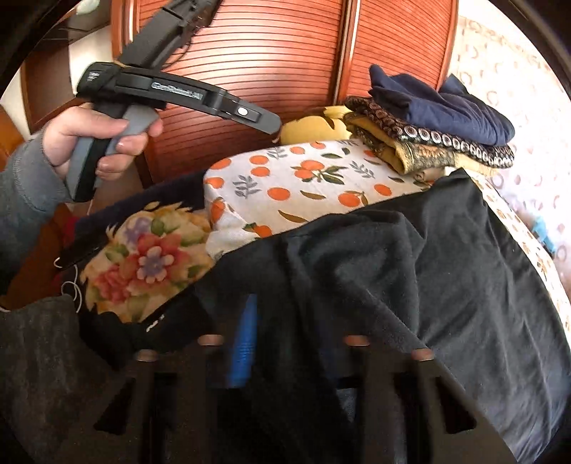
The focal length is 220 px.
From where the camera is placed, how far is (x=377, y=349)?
0.068 meters

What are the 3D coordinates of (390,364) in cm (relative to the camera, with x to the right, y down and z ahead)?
(3.4, 3.9, 5.8)

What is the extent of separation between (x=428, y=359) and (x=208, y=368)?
73mm

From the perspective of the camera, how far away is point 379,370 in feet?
0.184

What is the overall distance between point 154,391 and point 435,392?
8.1 centimetres

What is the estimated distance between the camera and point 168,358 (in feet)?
0.192

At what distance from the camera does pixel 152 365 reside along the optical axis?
0.053 metres

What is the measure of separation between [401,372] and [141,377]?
0.080 m

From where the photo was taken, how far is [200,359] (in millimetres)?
61

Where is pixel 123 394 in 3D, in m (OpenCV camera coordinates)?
(-0.048, 0.045, 0.041)

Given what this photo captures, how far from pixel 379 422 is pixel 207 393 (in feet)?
0.147

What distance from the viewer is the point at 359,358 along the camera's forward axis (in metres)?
0.067

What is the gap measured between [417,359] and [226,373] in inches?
2.49

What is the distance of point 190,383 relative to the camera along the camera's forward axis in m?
0.049

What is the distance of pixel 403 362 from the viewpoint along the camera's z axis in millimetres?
58

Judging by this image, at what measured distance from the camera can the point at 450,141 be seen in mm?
296

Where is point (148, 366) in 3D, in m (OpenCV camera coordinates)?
(-0.043, 0.039, 0.052)
